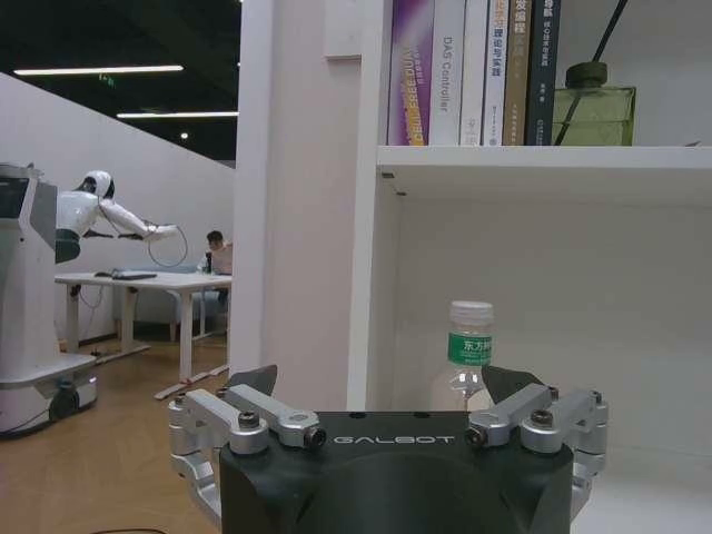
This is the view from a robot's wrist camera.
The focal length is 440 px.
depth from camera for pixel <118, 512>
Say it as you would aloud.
one hundred fifty-six centimetres

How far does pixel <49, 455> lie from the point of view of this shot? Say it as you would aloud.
one hundred ninety-four centimetres

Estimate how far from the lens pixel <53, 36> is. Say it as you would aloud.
five hundred fifty-seven centimetres

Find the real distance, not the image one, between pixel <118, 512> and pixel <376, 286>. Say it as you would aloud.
one hundred sixty-five centimetres

